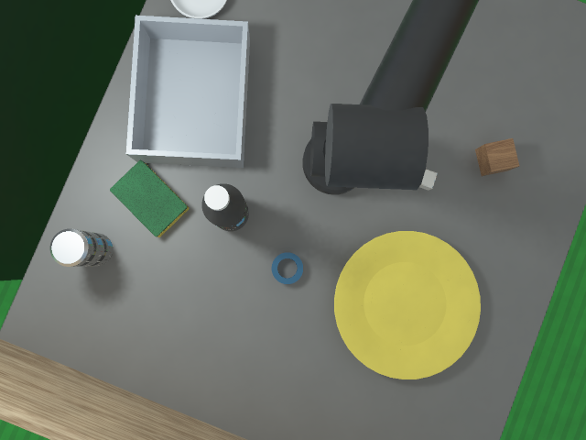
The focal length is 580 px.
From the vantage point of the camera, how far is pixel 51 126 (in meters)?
1.383

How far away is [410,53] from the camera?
22.02 inches

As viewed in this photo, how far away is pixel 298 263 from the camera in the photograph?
934 mm

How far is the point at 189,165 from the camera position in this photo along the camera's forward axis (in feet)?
3.147

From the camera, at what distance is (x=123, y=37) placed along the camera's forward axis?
1581 millimetres

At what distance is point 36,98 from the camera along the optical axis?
1.261 metres

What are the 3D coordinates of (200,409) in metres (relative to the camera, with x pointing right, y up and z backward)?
(-0.147, -0.302, -0.931)

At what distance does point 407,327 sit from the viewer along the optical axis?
0.947 m

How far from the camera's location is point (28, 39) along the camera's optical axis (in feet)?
3.753

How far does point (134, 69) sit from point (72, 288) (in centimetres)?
36.1

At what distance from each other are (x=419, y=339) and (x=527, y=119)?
0.411m

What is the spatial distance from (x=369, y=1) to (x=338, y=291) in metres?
0.492

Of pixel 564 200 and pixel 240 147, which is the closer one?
pixel 240 147

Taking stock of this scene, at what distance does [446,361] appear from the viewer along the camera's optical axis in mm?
929

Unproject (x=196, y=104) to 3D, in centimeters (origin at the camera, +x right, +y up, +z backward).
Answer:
(-16.0, 19.1, -96.4)

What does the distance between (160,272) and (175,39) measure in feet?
1.266

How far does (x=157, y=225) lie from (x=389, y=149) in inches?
19.79

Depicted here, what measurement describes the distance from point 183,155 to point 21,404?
0.402 m

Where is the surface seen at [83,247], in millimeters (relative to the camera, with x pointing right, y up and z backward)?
(-291, -39, -812)
